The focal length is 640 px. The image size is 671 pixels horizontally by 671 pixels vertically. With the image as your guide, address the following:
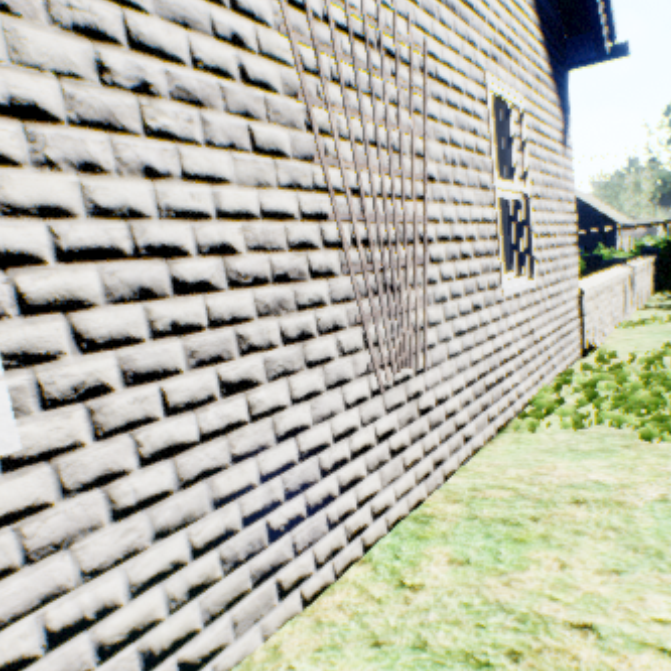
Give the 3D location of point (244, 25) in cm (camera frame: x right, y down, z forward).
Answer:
(-31, -108, 243)

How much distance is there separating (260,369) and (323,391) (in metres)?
0.42

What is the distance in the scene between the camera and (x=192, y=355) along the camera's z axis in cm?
207

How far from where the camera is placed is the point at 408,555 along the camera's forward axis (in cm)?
279

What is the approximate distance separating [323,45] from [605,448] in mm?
2789

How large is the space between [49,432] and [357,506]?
1.59m

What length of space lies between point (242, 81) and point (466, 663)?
208 centimetres

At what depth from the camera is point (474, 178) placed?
177 inches

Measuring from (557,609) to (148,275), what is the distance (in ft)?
5.63

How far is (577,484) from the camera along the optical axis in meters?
3.35

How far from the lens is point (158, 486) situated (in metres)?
1.90

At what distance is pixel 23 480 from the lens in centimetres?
155

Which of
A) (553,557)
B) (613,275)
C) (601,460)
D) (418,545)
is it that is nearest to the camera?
(553,557)

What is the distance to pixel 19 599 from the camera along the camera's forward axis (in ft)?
4.94

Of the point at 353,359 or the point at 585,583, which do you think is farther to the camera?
the point at 353,359

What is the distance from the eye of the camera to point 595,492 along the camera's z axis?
318 centimetres

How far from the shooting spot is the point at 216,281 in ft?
7.20

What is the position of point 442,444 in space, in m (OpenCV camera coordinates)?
(0.64, 0.66, 3.77)

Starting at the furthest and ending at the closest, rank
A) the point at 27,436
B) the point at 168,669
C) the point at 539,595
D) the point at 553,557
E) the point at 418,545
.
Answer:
the point at 418,545 → the point at 553,557 → the point at 539,595 → the point at 168,669 → the point at 27,436

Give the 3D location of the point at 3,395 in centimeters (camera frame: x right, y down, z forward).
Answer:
(-76, 15, 152)

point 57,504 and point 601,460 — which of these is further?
point 601,460

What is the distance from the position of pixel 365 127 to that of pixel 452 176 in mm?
1183

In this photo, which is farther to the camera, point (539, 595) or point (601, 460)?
point (601, 460)
